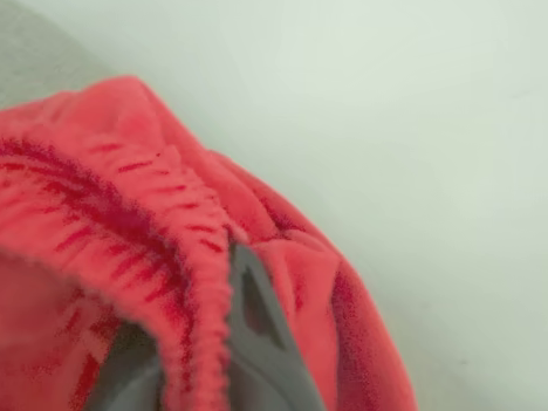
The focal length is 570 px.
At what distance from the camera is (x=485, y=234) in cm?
51.4

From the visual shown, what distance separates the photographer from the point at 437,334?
0.583m

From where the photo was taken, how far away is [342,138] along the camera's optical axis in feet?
1.583

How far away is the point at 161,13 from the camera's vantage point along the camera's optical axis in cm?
44.4

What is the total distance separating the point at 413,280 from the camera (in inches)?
21.71

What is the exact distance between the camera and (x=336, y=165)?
1.627 feet

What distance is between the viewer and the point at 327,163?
49.6 centimetres

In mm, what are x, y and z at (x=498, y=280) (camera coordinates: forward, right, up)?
(539, 201, -69)

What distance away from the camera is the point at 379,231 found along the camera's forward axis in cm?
52.7

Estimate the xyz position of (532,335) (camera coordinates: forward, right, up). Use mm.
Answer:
(568, 245, -126)

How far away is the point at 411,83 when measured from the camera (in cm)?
45.2

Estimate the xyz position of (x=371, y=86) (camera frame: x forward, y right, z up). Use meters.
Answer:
(0.456, 0.074, 0.090)
